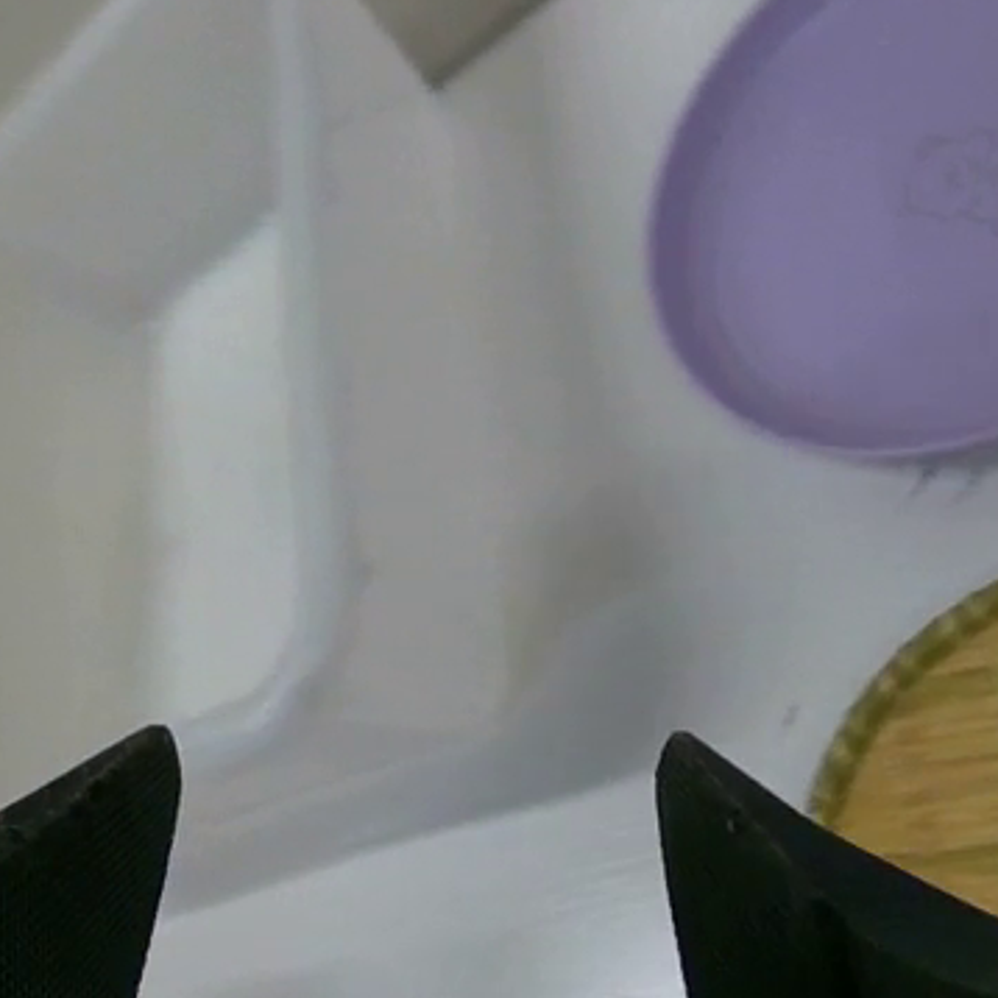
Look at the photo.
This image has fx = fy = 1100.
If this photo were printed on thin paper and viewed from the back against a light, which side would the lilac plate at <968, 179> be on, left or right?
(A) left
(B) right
(A) left

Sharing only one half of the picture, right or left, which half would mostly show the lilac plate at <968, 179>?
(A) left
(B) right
(B) right

